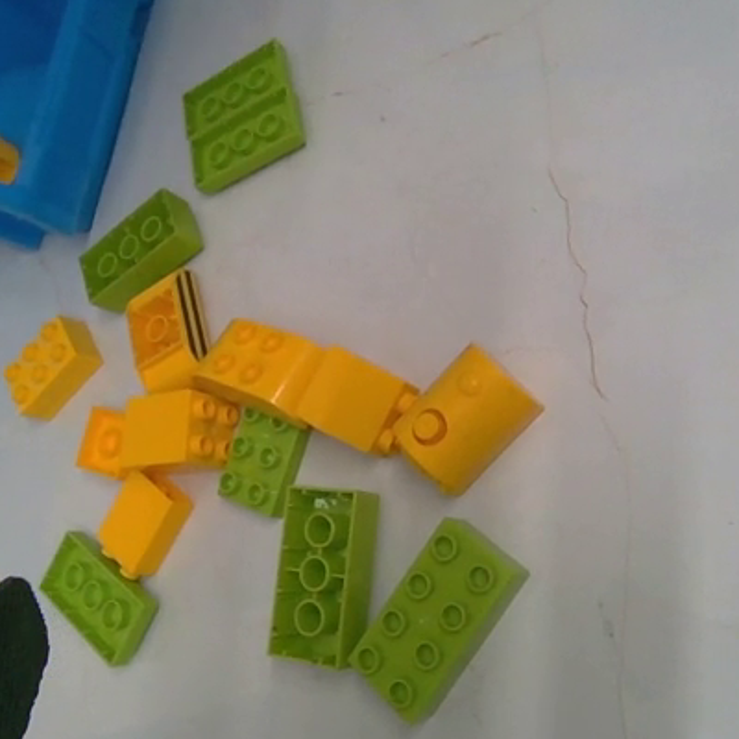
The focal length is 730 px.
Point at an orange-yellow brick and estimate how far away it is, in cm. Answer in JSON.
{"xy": [259, 366], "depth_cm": 29.7}
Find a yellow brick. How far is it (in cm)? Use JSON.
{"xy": [54, 364], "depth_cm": 37.7}
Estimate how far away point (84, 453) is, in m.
0.356
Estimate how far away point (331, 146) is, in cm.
35.1
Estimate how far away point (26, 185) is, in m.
0.370
